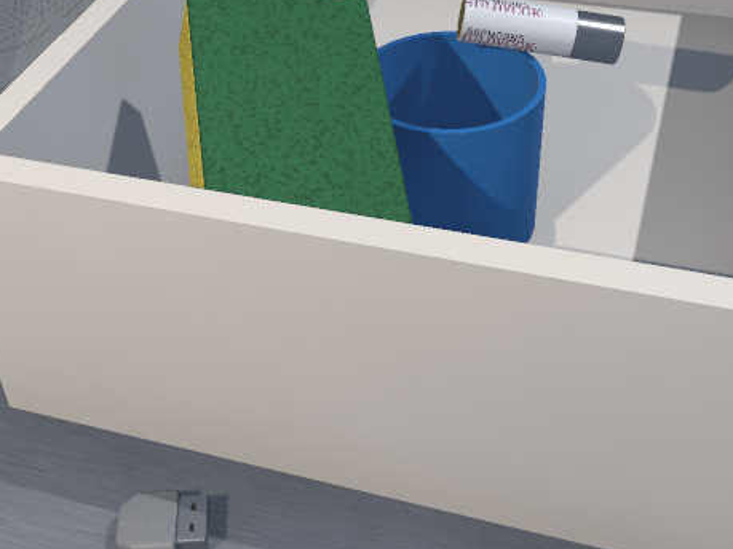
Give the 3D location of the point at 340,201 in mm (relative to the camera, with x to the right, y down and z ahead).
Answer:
(-9, -26, 401)

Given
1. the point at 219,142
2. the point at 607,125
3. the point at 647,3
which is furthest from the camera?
the point at 647,3

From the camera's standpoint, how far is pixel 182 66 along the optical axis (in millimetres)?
449

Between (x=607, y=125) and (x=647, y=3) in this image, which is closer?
(x=607, y=125)

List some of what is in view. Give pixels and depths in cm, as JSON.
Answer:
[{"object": "sponge", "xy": [288, 101], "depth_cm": 41.8}, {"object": "battery", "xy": [540, 29], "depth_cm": 48.1}, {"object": "plug", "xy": [163, 525], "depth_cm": 39.5}]

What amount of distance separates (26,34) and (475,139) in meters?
1.642

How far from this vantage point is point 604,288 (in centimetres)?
31.9

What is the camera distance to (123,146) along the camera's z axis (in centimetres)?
47.9

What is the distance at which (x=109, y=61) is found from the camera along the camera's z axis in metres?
0.454

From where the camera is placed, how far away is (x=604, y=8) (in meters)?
0.676

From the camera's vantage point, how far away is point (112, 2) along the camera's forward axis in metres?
0.458

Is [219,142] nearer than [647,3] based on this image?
Yes

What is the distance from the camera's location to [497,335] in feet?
1.129

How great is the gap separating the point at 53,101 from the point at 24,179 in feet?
0.204

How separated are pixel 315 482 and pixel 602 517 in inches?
4.14

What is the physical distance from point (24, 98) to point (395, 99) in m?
0.183

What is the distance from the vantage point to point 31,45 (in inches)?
74.53

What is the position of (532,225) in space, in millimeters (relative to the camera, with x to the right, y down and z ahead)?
(76, -22, 515)
